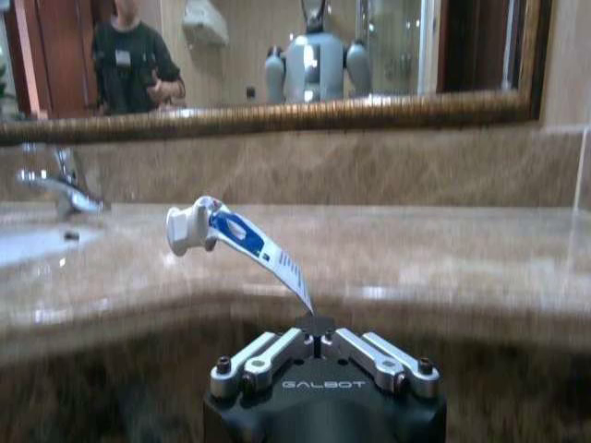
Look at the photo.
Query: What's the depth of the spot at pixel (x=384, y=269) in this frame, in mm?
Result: 360 mm
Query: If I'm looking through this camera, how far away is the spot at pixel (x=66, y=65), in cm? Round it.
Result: 215 cm
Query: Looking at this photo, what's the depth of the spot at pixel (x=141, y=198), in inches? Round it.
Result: 32 in
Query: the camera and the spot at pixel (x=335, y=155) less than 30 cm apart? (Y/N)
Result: N
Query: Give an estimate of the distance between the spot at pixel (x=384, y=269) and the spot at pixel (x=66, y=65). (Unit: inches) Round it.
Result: 106 in
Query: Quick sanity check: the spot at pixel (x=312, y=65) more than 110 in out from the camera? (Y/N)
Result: N
